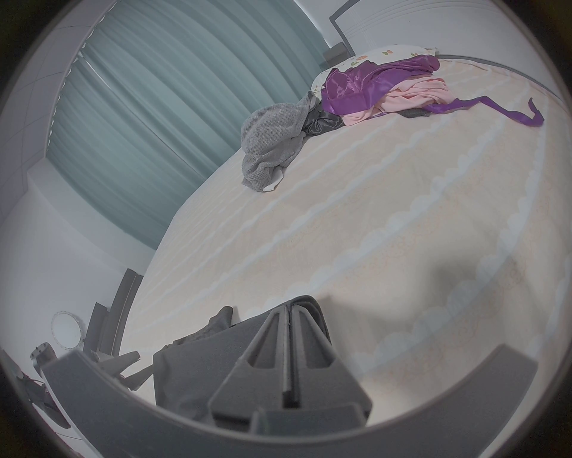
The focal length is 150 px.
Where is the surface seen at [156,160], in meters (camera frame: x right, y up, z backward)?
(-1.322, 0.705, -1.210)

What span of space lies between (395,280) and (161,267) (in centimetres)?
75.3

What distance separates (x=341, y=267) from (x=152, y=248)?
285.8 cm

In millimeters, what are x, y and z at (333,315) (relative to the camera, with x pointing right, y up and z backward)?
(37, -67, -108)

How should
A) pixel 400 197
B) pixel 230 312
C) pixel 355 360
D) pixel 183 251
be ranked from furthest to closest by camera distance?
pixel 183 251, pixel 230 312, pixel 400 197, pixel 355 360

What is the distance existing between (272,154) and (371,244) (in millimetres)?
259

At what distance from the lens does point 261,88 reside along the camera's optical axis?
1023 millimetres

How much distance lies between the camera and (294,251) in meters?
0.170

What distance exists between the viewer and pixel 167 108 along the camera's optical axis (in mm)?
934

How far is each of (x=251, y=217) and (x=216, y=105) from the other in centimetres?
140.3

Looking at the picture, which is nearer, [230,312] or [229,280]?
[230,312]

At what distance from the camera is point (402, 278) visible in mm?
93

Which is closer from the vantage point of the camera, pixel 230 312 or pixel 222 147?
pixel 230 312

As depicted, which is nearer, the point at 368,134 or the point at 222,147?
the point at 368,134

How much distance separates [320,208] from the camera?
184 millimetres

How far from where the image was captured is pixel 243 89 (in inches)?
39.35

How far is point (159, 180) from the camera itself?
4.458 ft

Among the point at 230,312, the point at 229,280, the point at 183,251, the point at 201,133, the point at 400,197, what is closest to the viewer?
the point at 400,197

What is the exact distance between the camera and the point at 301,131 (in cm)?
34.0

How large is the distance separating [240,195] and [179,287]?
269 mm

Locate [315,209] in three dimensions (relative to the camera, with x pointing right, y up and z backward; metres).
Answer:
(0.037, 0.025, -0.188)

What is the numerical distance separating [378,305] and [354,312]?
18mm

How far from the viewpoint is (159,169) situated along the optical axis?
4.194 feet
